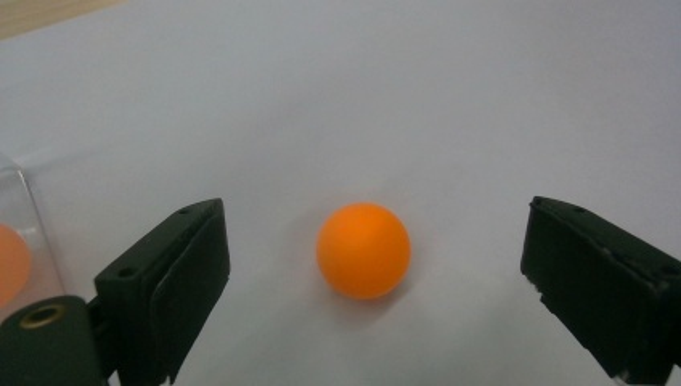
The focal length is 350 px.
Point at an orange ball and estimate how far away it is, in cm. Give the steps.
Pixel: (363, 250)
Edge pixels: (363, 203), (363, 299)
Span in pixels = 299 − 203 = 96 px
Physical span ≈ 3.9 cm
Distance = focal length × physical span / span in pixels = 350 × 3.9 / 96 = 14.2 cm
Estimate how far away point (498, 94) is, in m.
0.23
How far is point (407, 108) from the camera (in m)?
0.22
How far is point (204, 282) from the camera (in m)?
0.08
